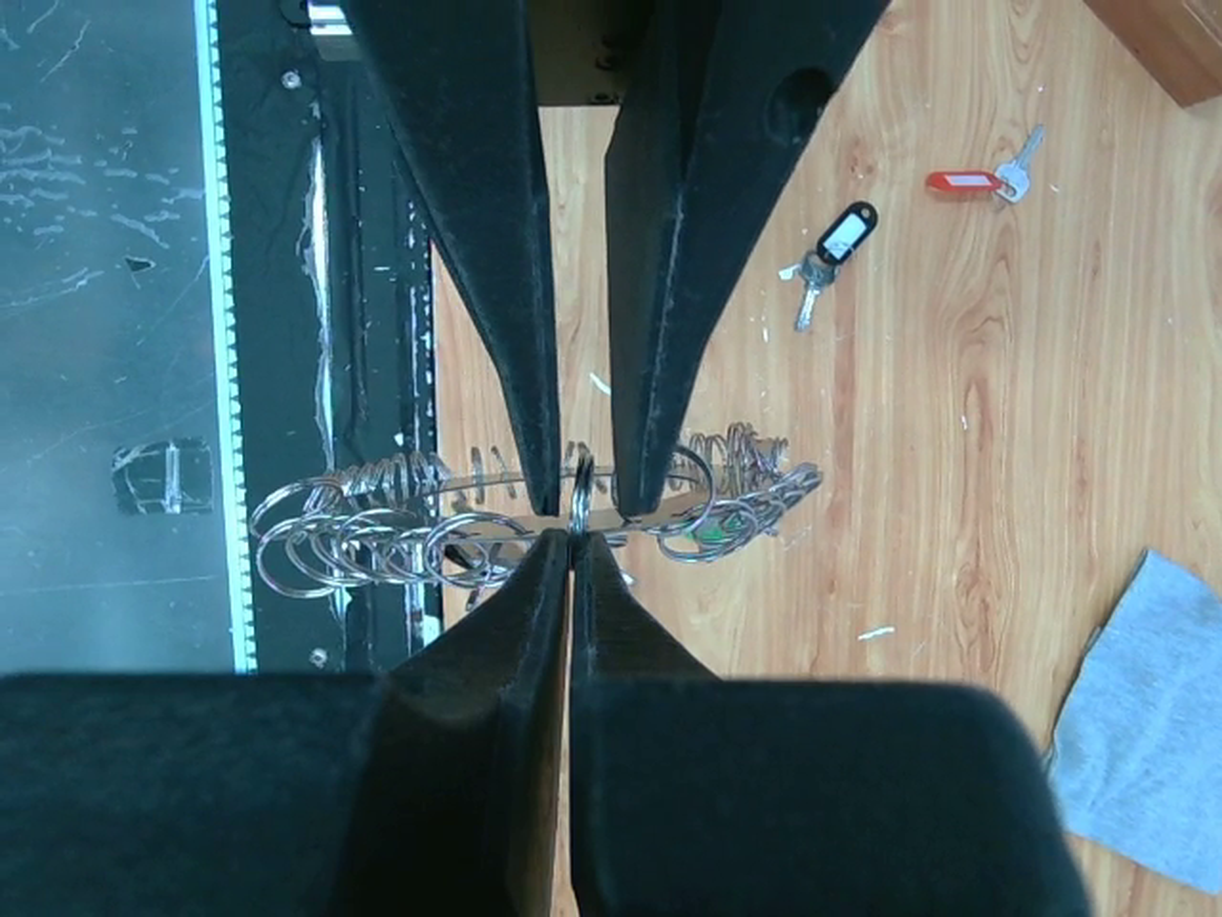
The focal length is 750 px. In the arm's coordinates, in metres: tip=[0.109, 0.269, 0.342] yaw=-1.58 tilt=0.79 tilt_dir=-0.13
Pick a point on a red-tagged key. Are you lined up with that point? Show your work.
Red-tagged key: pixel (961, 182)
Spot straight below the gripper: (532, 439)
Gap right in the image ≈ 0.276 m
Gap up in the image ≈ 0.167 m
Image right, in the arm's axes = (cos(yaw), sin(yaw)) = (cos(-1.58), sin(-1.58)) = (-0.009, -1.000)
Image up, in the arm's axes = (-sin(yaw), cos(yaw)) = (1.000, -0.009)
Move = gap right · image right + gap up · image up = 0.276 · (-0.009, -1.000) + 0.167 · (1.000, -0.009) = (0.165, -0.278) m
New position = tip + move = (0.109, 0.269) + (0.165, -0.278) = (0.274, -0.009) m
Distance to move = √(0.165² + (-0.278)²) = 0.323 m
Lined up (within 0.02 m)? 0.323 ≥ 0.02, so no
